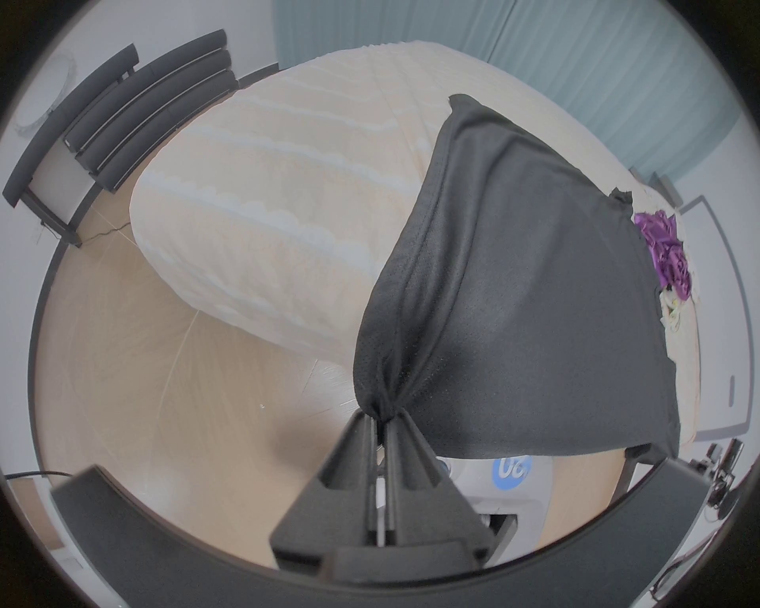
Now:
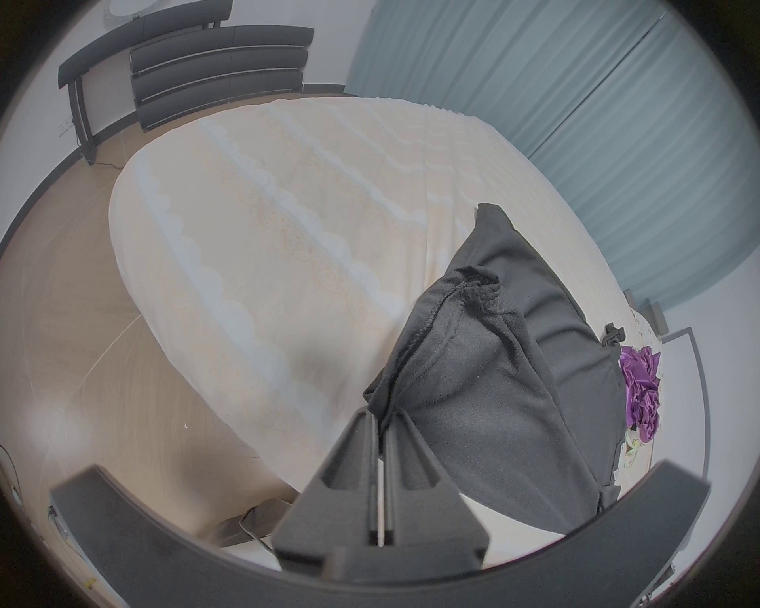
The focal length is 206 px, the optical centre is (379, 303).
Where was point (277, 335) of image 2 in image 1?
[316, 218]
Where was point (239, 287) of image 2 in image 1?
[277, 202]
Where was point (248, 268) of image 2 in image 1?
[279, 190]
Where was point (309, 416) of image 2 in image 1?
[358, 263]
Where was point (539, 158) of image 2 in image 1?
[497, 61]
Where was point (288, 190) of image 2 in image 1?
[283, 140]
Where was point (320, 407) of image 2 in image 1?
[364, 254]
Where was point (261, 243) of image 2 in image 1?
[281, 173]
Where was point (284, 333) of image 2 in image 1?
[320, 215]
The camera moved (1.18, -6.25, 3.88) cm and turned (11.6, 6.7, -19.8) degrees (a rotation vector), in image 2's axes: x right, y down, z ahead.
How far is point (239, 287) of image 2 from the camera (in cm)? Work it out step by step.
Same point in image 1: (277, 202)
Lens distortion: too large to triangulate
Depth ≈ 10.0 cm
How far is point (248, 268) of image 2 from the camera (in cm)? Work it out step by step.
Same point in image 1: (279, 190)
Lens distortion: too large to triangulate
Depth ≈ 10.5 cm
